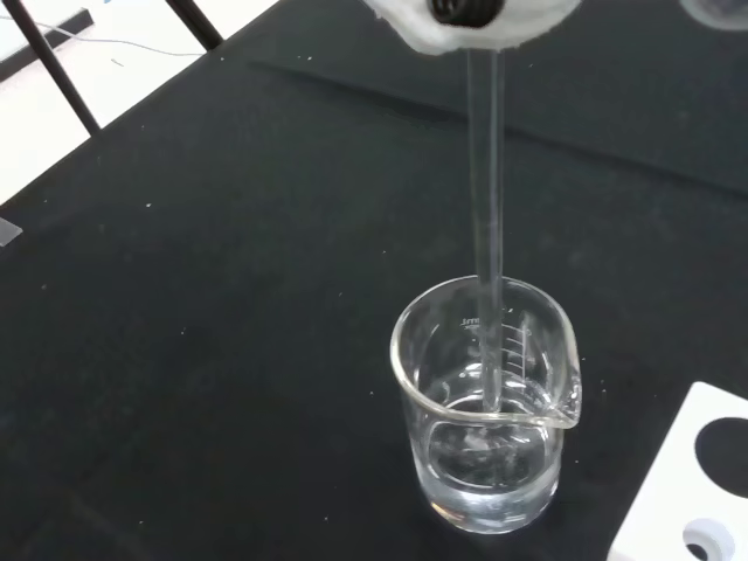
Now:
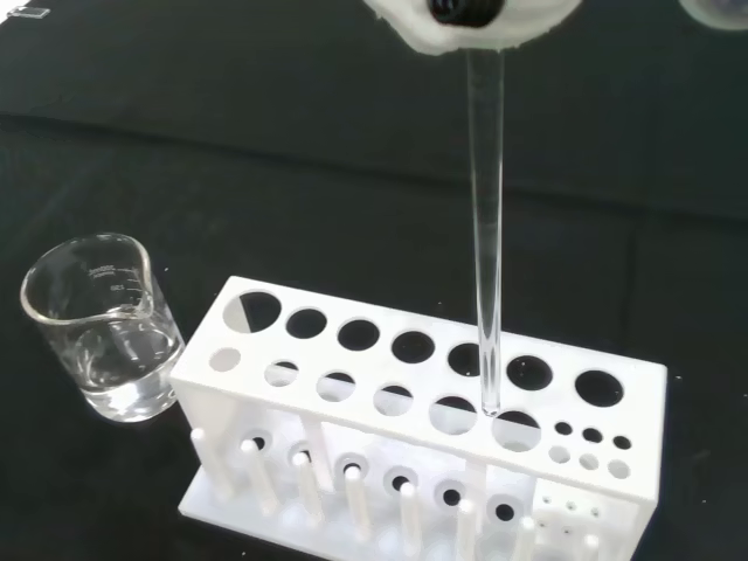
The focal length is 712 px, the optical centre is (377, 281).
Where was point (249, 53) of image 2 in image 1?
[614, 33]
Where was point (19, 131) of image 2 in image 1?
[337, 105]
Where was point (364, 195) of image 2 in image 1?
out of view
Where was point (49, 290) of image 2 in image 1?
[415, 345]
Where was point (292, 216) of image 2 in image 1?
[691, 265]
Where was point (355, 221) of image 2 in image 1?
out of view
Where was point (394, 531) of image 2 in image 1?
out of view
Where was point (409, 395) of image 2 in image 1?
out of view
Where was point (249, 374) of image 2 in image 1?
out of view
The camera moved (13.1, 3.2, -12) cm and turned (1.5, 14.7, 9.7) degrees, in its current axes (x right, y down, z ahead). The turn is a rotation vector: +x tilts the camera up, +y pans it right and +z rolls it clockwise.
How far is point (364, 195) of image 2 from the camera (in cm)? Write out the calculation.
Same point in image 1: out of view, so can't triangulate
Depth by eye ≈ 56.8 cm
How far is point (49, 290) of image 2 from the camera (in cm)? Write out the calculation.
Same point in image 1: (415, 345)
Lens distortion: small
Without the rotation = (415, 345) rotated by (-1.5, -14.7, -9.7) degrees = (243, 373)
Disparity in x = 243 − 49 = 194 px
Pixels from centre = 243 − 377 = -134 px
Depth = (focal length × move right − pixels from centre × move ahead) ÷ disparity = (712 × 13.1 − (-134) × (-12)) ÷ 194 = (9327.2 − 1608) ÷ 194 = 7719.2 ÷ 194 = 39.8 cm
